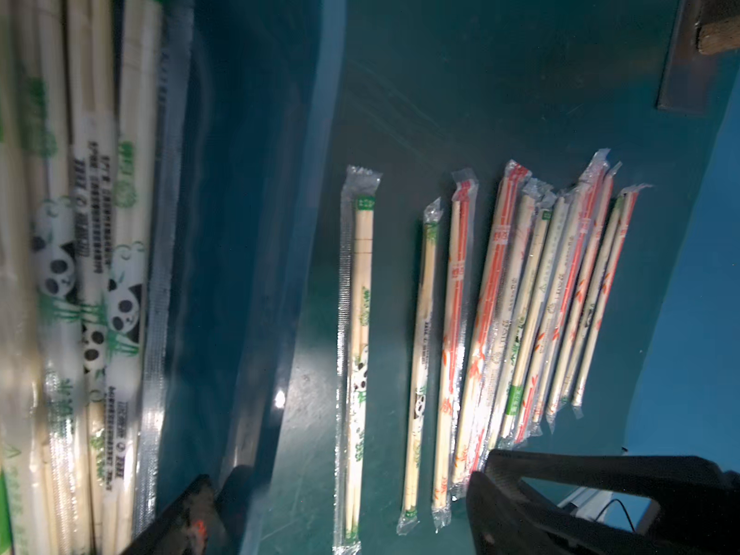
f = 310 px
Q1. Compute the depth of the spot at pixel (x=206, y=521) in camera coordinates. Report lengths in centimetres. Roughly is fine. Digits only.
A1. 8

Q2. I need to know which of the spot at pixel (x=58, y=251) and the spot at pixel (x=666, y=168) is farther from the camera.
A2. spot at pixel (x=666, y=168)

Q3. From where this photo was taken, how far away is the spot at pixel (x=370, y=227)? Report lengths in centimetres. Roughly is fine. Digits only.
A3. 16

